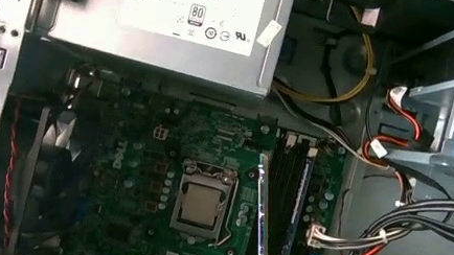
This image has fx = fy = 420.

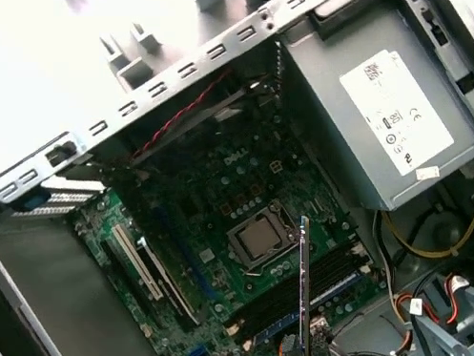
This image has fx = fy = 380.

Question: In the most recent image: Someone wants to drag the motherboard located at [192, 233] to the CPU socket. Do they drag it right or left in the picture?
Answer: Right

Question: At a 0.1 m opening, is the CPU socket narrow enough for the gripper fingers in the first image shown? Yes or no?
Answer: Yes

